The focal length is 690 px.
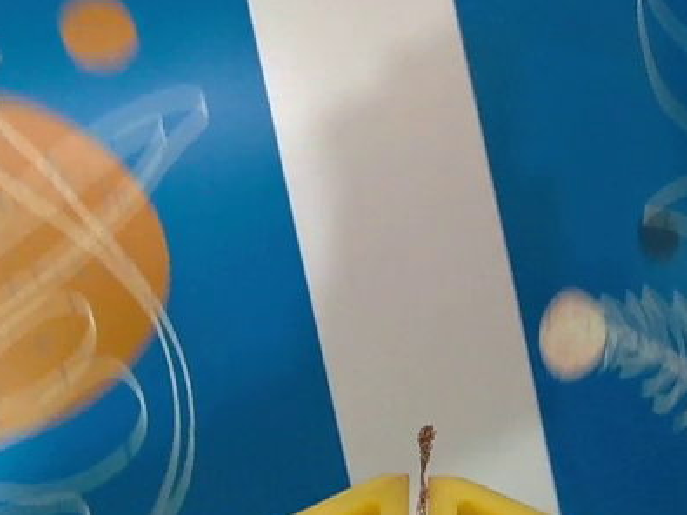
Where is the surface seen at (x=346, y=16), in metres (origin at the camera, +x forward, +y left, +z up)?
(0.388, -0.002, 0.136)

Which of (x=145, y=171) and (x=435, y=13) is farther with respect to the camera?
(x=435, y=13)

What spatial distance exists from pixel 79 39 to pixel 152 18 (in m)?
0.037

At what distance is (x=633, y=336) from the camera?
0.429 meters

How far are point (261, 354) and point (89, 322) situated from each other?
0.084 metres

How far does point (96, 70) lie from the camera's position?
34.9 cm

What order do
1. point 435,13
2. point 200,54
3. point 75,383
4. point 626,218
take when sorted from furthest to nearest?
point 626,218 > point 435,13 > point 200,54 > point 75,383

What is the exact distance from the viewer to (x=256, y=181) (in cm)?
36.7

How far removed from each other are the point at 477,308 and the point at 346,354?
84 mm

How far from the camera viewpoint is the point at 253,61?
37.1 cm

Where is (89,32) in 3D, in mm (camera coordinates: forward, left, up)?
(349, 124, 111)

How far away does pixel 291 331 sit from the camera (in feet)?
1.206

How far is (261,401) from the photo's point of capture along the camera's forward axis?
36.0 centimetres

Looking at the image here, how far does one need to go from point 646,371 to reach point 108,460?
324mm

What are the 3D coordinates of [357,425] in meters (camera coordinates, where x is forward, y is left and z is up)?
(0.373, -0.008, -0.091)

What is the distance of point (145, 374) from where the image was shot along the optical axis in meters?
0.345

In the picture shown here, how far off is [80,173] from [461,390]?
233mm

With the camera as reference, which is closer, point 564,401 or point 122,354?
point 122,354

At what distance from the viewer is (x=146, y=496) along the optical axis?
341 mm

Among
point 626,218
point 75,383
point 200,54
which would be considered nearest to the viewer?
point 75,383

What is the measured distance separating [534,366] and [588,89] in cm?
18.2

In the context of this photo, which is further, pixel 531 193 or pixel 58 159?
pixel 531 193

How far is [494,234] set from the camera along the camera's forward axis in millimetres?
406
